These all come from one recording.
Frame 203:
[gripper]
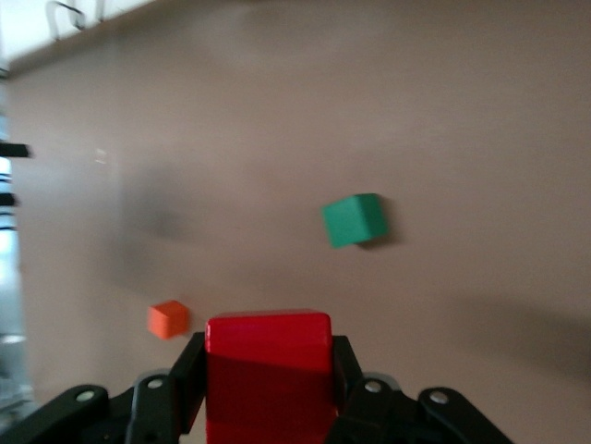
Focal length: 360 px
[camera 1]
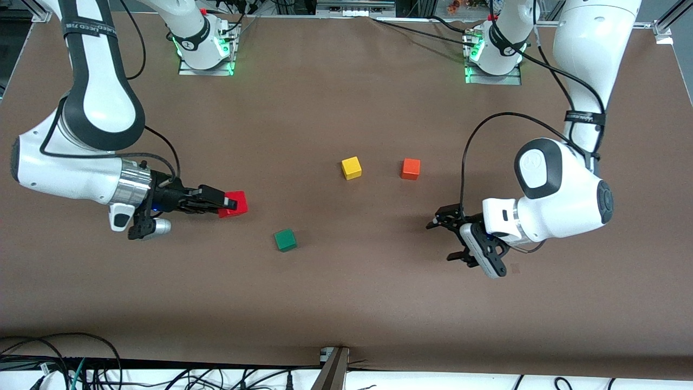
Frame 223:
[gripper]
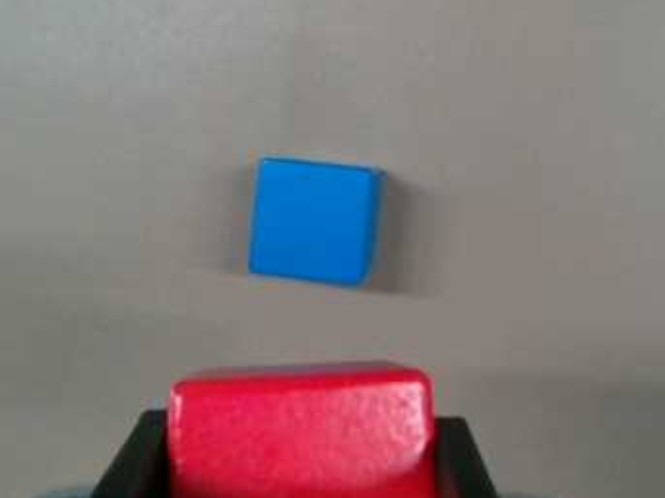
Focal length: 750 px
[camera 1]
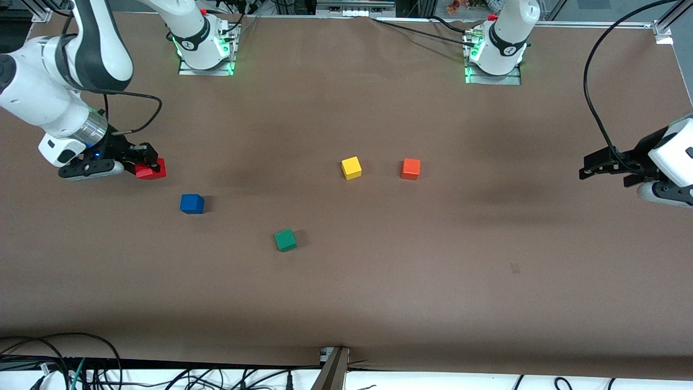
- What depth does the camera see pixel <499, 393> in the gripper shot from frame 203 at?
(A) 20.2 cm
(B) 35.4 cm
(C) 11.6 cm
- (B)
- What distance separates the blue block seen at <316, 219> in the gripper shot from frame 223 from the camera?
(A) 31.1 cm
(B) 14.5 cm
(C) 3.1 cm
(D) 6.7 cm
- (A)
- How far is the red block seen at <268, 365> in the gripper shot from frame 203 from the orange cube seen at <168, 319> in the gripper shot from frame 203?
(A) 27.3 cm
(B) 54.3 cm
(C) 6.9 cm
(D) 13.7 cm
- (B)
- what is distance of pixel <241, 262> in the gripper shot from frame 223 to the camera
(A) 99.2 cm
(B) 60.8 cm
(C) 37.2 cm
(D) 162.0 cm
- (C)
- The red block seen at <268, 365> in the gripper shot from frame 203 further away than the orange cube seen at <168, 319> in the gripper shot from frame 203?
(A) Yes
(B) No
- (B)
